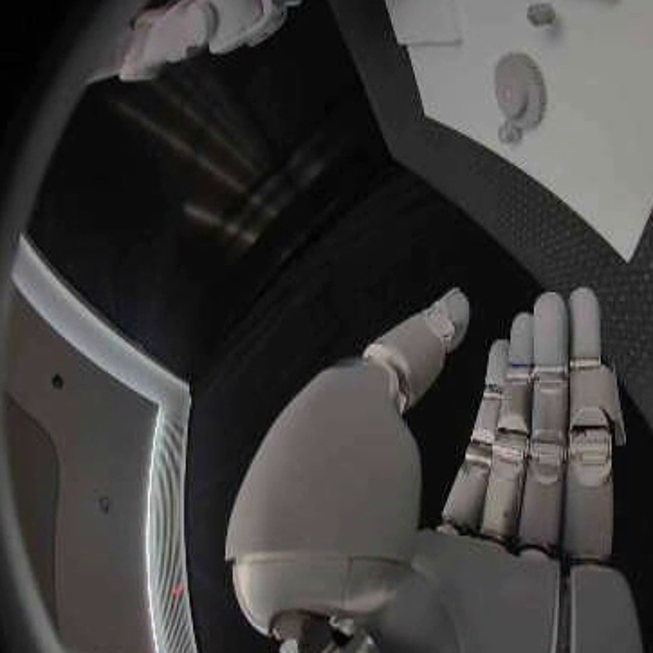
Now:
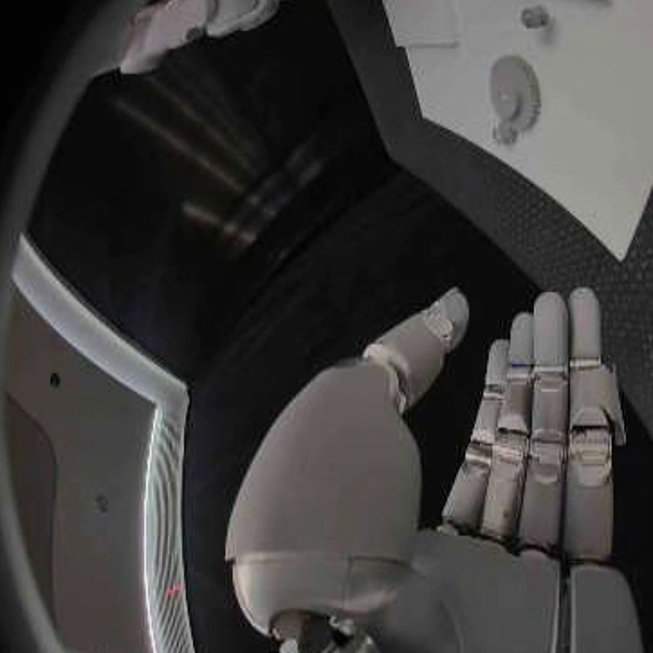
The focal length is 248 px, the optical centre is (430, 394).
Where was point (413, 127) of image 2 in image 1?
[415, 126]
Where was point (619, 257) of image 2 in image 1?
[626, 257]
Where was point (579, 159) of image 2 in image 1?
[585, 158]
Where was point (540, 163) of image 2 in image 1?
[545, 162]
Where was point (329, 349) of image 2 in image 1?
[330, 349]
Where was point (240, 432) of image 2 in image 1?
[242, 432]
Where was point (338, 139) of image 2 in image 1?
[339, 139]
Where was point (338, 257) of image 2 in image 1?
[339, 256]
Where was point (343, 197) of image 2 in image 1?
[345, 197]
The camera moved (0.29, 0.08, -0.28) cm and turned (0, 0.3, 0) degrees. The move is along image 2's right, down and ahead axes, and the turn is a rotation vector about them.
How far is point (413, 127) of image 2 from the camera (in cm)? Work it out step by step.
Same point in image 1: (415, 126)
Lens distortion: too large to triangulate
Depth: about 38.7 cm
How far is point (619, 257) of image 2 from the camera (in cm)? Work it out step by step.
Same point in image 1: (626, 257)
Lens distortion: too large to triangulate
Depth: about 17.8 cm
